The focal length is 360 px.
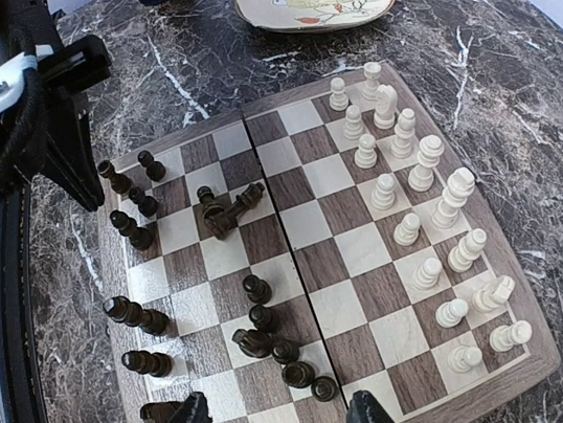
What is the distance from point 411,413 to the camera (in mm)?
177

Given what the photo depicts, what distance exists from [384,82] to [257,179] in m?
0.143

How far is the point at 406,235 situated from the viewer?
218 millimetres

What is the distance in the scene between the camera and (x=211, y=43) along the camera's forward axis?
0.397 meters

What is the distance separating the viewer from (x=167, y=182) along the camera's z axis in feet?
0.911

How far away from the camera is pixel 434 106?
305 millimetres

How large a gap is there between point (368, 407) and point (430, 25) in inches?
16.50

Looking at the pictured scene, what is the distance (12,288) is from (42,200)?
0.100 meters

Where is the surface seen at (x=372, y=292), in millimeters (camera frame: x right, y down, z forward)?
(56, 50, 214)

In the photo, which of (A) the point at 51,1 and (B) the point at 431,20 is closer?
(B) the point at 431,20

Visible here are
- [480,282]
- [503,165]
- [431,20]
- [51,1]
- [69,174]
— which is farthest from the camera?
[51,1]

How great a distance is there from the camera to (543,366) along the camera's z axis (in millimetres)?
172

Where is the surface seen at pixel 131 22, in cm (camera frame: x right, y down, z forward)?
(-22.8, -29.2, 46.7)

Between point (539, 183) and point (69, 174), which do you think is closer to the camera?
point (69, 174)

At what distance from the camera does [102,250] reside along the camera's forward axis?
0.261 m

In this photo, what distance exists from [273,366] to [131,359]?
0.084m

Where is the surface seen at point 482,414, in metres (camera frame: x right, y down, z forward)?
(0.122, 0.120, 0.168)

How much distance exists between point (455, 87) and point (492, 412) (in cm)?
28.6

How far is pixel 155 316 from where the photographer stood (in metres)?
0.216

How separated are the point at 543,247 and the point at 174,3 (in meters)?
0.556

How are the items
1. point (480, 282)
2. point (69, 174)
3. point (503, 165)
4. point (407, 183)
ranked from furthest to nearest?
point (503, 165) > point (407, 183) > point (480, 282) > point (69, 174)

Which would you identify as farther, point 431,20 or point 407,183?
point 431,20

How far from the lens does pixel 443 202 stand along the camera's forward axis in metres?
0.216
